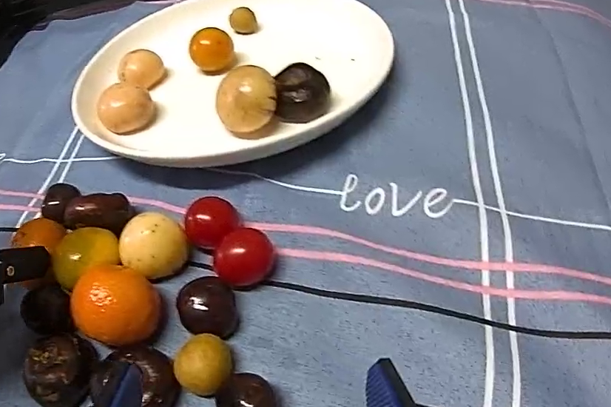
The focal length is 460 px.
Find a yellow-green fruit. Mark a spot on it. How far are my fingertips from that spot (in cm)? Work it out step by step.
Where the fingertips would meet: pixel (260, 378), depth ≈ 12.9 cm
Yellow-green fruit: pixel (203, 362), depth ≈ 20.0 cm
Forward = object depth − fingertip depth = 20.0 − 12.9 = 7.1 cm
Right of the fingertips ≈ -2.5 cm
Down from the fingertips ≈ 1.3 cm
Total distance = √(forward² + right² + down²) = √(7.1² + (-2.5)² + 1.3²) = 7.6 cm
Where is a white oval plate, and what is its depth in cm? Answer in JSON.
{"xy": [330, 32], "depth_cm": 35.9}
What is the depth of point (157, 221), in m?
0.240
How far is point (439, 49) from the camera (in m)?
0.322
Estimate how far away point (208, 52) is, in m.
0.339
